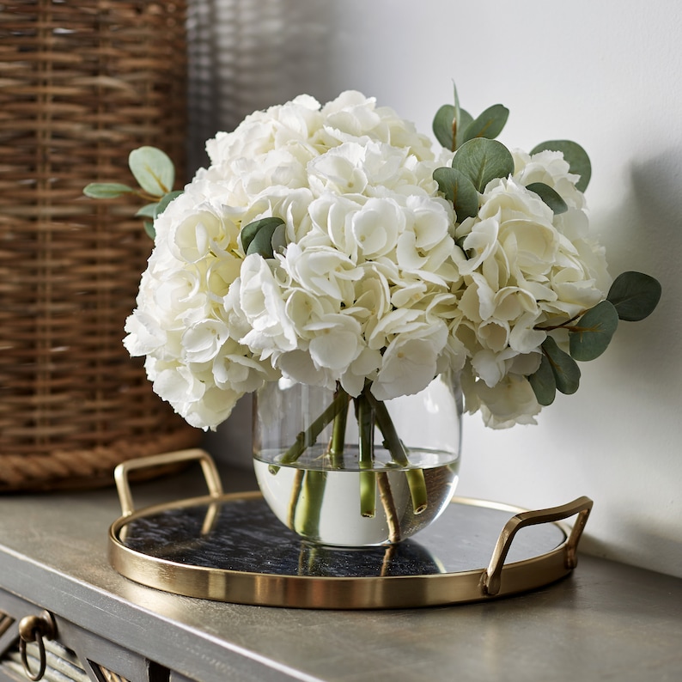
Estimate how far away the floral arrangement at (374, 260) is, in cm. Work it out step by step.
Opposite edges: (139, 286), (659, 286)
Real size ≈ 35.2 cm
Size in pixels = 659 − 139 = 520 px
Focal length ≈ 2060 px
Distance = focal length × real size / size in pixels = 2060 × 35.2 / 520 = 139.4 cm
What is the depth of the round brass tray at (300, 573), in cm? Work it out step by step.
Opposite edges: (120, 510), (576, 568)
Real size ≈ 32.5 cm
Size in pixels = √((576 − 120)² + (568 − 510)²) = 460 px
Distance = focal length × real size / size in pixels = 2060 × 32.5 / 460 = 145.5 cm
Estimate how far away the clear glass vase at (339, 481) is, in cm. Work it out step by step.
Opposite edges: (253, 459), (460, 459)
Real size ≈ 14.7 cm
Size in pixels = 460 − 253 = 207 px
Distance = focal length × real size / size in pixels = 2060 × 14.7 / 207 = 146.3 cm
